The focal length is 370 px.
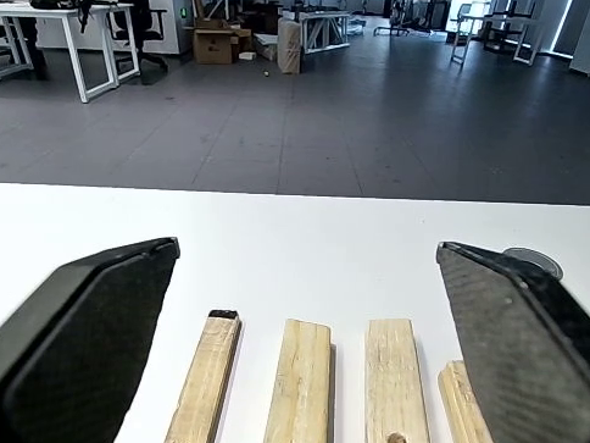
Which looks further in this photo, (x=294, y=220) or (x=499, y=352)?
(x=294, y=220)

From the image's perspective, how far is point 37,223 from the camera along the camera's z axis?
0.412 metres

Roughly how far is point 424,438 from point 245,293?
0.185 m

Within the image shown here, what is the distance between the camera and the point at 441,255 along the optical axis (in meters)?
0.093

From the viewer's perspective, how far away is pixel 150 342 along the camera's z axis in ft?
0.272

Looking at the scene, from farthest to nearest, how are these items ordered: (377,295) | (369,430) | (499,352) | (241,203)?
1. (241,203)
2. (377,295)
3. (369,430)
4. (499,352)

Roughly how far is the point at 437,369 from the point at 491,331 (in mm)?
230

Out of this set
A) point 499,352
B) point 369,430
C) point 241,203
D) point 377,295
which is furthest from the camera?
point 241,203

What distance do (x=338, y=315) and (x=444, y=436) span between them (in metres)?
0.118

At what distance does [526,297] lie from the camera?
0.060 meters

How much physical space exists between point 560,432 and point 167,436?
0.217m

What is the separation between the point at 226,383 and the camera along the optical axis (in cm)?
25.2

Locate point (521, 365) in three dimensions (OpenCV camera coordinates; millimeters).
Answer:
(38, 24, 59)

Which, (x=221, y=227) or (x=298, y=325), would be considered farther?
(x=221, y=227)

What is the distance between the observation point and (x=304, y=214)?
450 millimetres

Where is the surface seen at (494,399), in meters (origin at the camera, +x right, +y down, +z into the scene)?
(0.037, 0.033, 0.066)

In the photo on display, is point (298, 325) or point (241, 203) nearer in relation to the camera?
point (298, 325)

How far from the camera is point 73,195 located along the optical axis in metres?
0.463

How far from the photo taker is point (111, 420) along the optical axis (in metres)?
0.067

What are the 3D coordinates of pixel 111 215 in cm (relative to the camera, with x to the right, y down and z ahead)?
(-20.6, -0.6, 43.1)

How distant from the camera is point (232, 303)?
321 millimetres

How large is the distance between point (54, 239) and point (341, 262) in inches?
11.50

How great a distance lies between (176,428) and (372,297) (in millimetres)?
189
